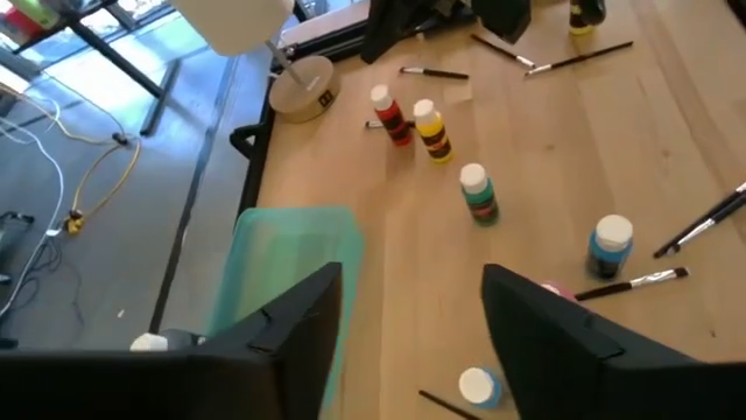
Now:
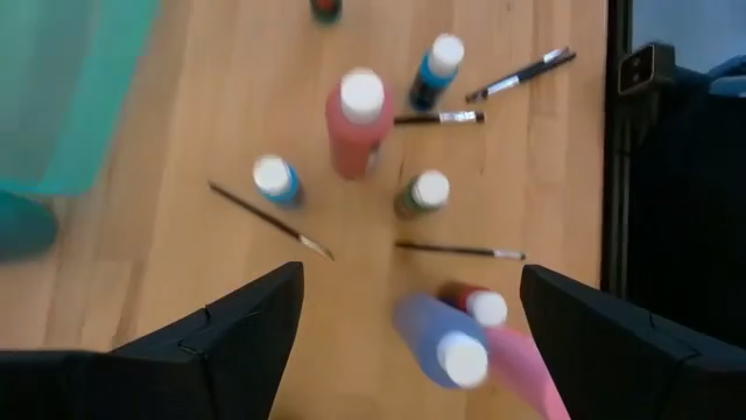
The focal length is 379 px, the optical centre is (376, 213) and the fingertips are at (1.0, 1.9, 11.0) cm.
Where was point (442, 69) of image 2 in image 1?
[614, 245]
